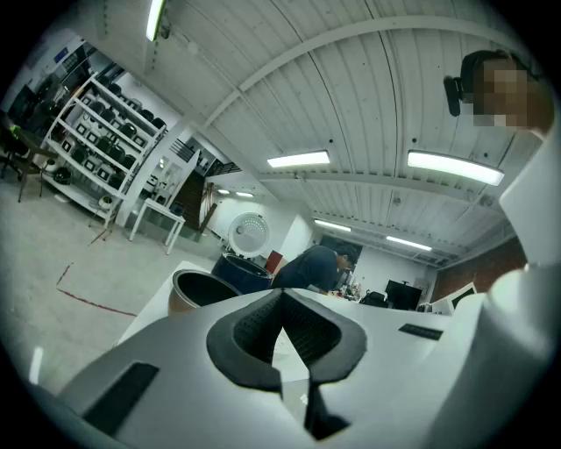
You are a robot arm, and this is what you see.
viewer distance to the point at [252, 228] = 2.6 feet
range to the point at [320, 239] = 17.8 feet
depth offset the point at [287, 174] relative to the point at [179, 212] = 3.4 feet
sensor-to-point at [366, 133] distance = 4.5 feet
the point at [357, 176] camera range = 7.0 feet
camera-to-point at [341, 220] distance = 13.2 feet
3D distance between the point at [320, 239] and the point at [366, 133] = 14.7 feet
